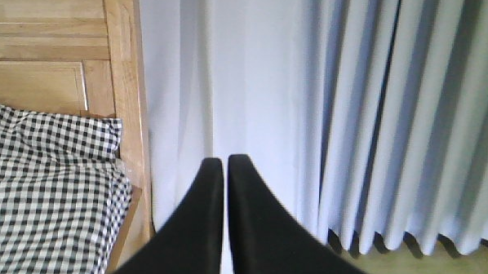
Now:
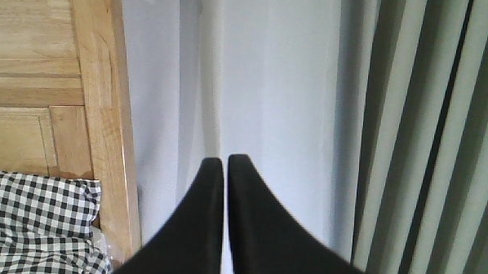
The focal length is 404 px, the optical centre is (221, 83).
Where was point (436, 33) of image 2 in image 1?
[380, 7]
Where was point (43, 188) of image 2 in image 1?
[77, 124]
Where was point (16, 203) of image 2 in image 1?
[58, 134]
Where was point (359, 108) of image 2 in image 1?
[321, 67]
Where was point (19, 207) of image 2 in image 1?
[60, 137]
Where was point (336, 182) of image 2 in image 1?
[305, 129]
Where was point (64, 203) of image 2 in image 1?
[93, 135]
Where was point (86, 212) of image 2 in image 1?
[110, 142]
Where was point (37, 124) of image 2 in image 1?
[73, 74]
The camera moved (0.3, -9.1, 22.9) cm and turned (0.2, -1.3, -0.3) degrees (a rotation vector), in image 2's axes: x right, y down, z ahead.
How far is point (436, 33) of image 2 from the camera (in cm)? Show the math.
In image 1: (380, 7)
Lens distortion: small
With the camera's turn undone = (380, 7) rotated by (-0.2, 1.3, 0.3) degrees = (391, 9)
Shift in x = 391 - 436 = -45 px
Pixels from centre = 391 - 221 = 170 px
Depth = (focal length * move right - pixels from centre * move ahead) / shift = (404 * 0.3 - 170 * 22.9) / (-45) = (121.2 - 3893) / (-45) = -3771.8 / (-45) = 83.8 cm
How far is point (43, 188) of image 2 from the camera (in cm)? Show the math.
In image 1: (77, 124)
Lens distortion: small
With the camera's turn undone = (77, 124) rotated by (-0.2, 1.3, 0.3) degrees = (87, 124)
Shift in y = 124 - 188 = -64 px
Pixels from centre = 124 - 83 = 41 px
Depth = (focal length * move down - pixels from centre * move ahead) / shift = (404 * (-9.1) - 41 * 22.9) / (-64) = (-3676.4 - 938.9) / (-64) = -4615.3 / (-64) = 72.1 cm
